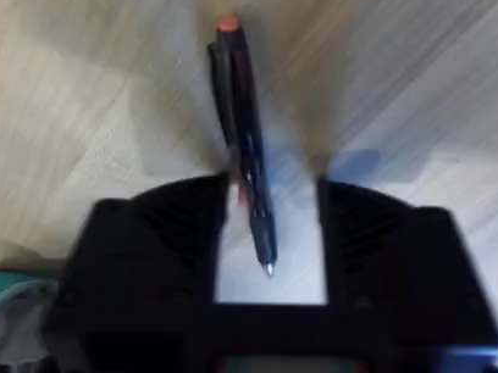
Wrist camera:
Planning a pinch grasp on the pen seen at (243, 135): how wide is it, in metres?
0.015 metres
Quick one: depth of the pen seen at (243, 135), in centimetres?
17.9 centimetres
